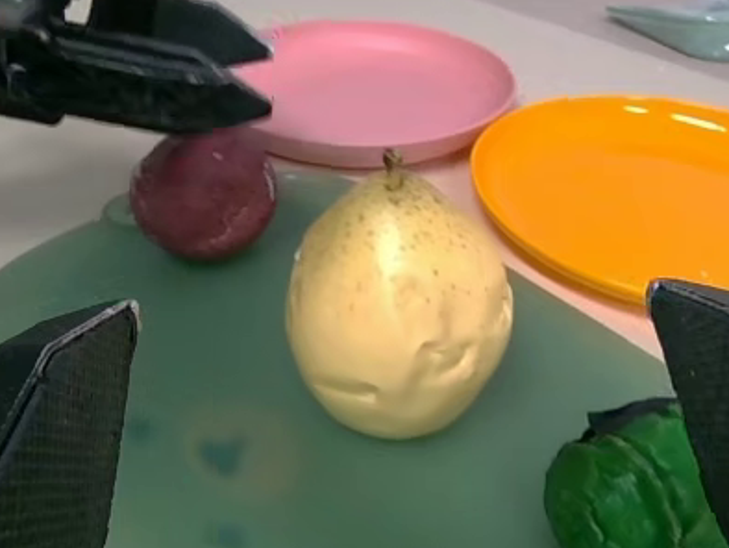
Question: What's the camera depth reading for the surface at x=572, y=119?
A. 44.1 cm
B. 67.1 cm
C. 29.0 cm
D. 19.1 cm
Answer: A.

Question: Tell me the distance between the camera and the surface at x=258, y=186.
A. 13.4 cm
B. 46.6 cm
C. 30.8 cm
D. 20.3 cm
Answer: C.

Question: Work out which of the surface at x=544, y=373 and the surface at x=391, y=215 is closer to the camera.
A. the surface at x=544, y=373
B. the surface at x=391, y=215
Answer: B.

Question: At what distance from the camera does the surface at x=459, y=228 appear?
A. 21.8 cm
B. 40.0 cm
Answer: A.

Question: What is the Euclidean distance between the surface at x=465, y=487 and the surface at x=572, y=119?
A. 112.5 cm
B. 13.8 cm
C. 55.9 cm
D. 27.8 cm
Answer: D.

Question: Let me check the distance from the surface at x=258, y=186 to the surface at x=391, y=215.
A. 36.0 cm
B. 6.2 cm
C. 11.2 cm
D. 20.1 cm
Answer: C.

